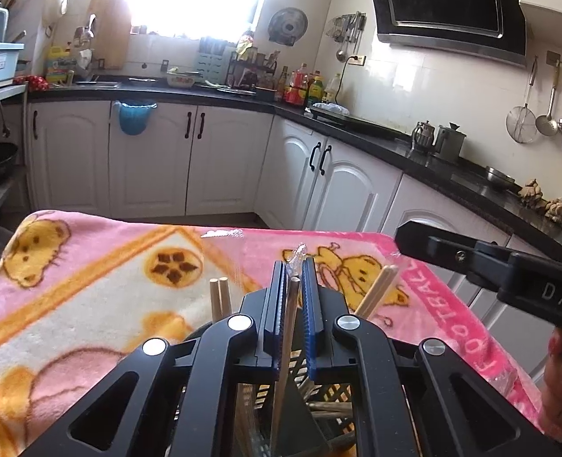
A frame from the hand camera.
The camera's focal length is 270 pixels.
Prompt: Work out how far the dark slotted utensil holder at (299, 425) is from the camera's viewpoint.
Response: I'd estimate 14.3 centimeters.

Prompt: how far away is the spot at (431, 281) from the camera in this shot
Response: 49.4 centimeters.

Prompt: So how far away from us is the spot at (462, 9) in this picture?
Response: Depth: 72.1 centimeters.

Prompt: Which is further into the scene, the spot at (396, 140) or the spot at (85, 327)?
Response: Probably the spot at (396, 140).

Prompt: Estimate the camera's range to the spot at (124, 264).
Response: 36.2 centimeters or so.

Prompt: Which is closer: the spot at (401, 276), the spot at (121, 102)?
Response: That would be the spot at (401, 276).

